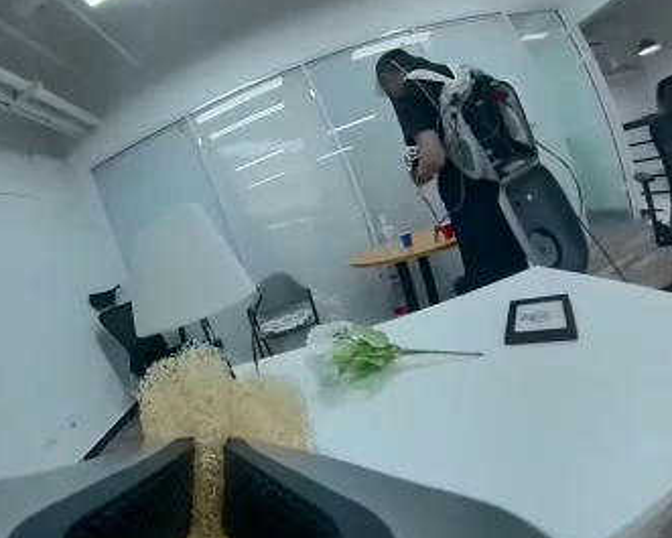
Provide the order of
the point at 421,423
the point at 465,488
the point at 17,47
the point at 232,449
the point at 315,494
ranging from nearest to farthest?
the point at 315,494, the point at 232,449, the point at 465,488, the point at 421,423, the point at 17,47

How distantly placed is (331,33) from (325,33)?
0.049 m

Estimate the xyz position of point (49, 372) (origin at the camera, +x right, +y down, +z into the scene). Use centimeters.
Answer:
(-173.5, 66.0, 128.7)

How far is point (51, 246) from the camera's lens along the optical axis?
1.630 m

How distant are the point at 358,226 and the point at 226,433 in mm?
2426

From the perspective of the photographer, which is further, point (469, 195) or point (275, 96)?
point (275, 96)

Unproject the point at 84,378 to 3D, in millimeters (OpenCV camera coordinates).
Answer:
(-1710, 787, 1573)

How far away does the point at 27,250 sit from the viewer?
1380 mm

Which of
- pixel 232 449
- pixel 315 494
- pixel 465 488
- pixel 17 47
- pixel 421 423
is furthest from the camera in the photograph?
pixel 17 47

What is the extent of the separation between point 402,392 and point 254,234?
2150mm

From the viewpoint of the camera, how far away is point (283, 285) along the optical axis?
2325 mm

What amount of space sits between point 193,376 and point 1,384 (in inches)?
76.63

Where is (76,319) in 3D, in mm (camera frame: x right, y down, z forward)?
(-1866, 365, 1682)

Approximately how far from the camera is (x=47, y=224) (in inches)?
64.57

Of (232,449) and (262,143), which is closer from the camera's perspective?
(232,449)

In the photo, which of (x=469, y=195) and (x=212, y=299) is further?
(x=469, y=195)

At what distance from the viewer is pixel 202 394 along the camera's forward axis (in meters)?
0.101

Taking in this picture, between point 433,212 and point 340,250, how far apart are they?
791mm

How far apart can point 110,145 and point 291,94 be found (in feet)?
5.458

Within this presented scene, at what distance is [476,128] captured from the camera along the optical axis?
1.018m

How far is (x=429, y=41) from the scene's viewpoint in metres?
2.445

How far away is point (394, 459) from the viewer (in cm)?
30.7

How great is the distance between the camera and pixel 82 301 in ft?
5.911
